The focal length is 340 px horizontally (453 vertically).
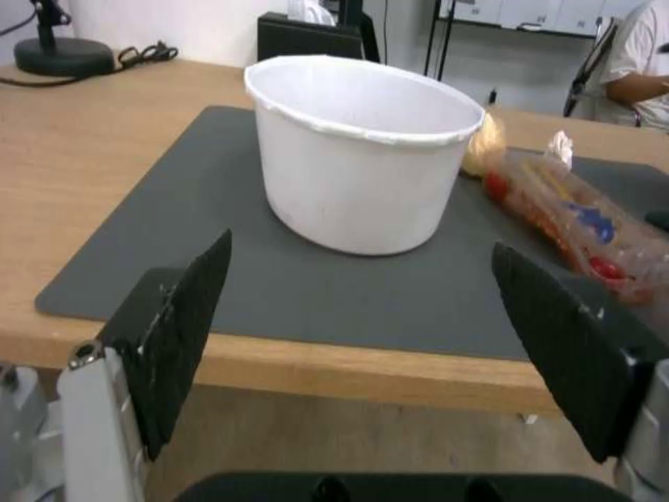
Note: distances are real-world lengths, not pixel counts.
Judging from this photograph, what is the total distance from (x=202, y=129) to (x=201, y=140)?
0.117 feet

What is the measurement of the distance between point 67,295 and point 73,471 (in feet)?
0.772

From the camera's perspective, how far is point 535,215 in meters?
0.362

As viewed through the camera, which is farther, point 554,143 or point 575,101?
point 575,101

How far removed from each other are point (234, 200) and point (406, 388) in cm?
22.9

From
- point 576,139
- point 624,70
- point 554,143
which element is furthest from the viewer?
point 624,70

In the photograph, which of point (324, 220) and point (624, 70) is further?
point (624, 70)

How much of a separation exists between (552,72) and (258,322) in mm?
3396

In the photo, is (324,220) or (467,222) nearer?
(324,220)

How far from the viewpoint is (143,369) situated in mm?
77

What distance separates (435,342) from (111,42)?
88.5cm

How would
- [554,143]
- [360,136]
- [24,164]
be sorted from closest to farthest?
[360,136] → [24,164] → [554,143]

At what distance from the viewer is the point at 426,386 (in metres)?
0.237

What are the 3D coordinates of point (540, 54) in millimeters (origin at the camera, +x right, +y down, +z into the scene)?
(1705, -1203, 2771)

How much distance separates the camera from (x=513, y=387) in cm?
23.8

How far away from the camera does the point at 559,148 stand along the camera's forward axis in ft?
1.614

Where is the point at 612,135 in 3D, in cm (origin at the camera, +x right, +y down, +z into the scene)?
(62.6, -19.1, 75.1)

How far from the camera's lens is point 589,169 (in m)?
0.560

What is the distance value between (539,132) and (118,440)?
80.1 cm

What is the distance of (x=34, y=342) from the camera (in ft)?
0.725

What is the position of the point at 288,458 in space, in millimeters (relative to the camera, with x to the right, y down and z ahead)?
(-134, 471, 1015)

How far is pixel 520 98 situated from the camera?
2.914 meters

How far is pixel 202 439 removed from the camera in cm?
103.0
